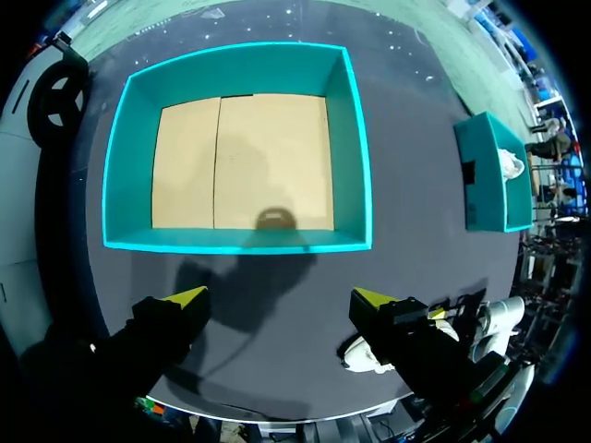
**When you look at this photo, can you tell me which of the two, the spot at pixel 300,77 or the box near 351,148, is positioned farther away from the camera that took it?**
the spot at pixel 300,77

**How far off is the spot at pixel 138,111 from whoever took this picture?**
23.5 cm

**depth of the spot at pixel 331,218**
34.4 cm

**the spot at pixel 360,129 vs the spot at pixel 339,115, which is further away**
the spot at pixel 339,115

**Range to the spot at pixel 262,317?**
34.8 cm

